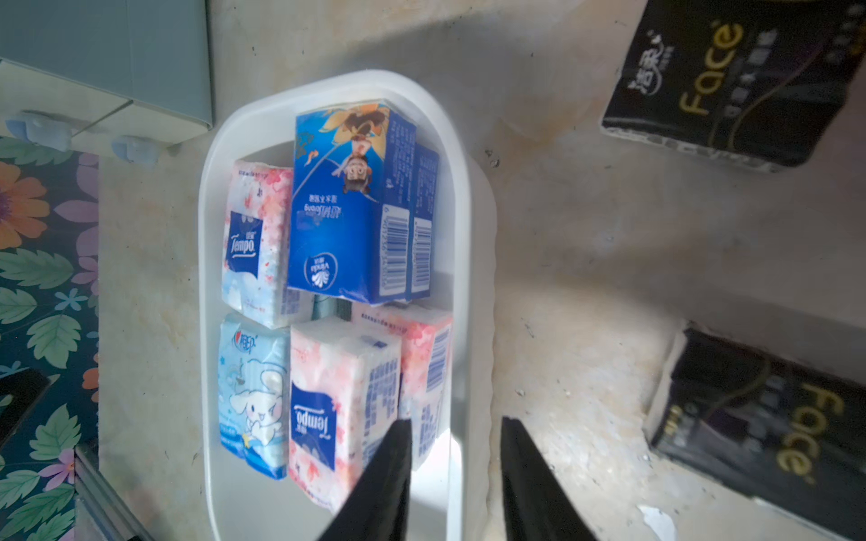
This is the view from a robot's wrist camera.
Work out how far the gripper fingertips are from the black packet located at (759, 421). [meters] about 0.100 meters
